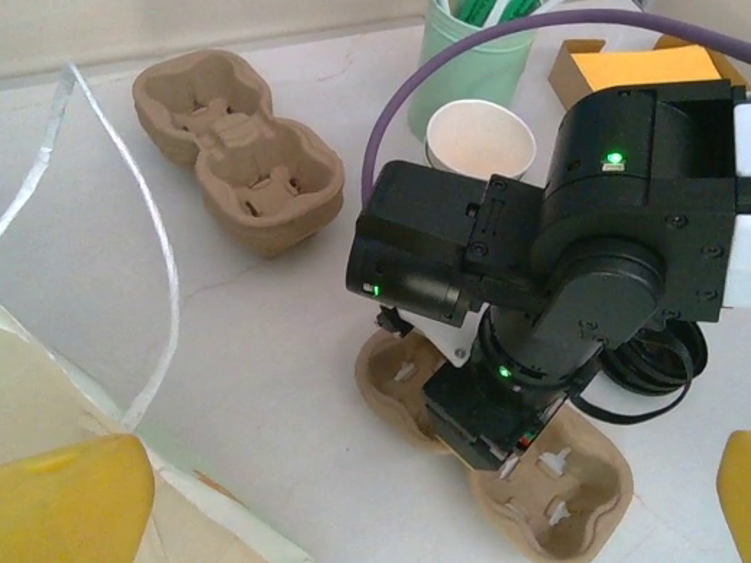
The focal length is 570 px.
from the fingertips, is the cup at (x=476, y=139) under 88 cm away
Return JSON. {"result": true}
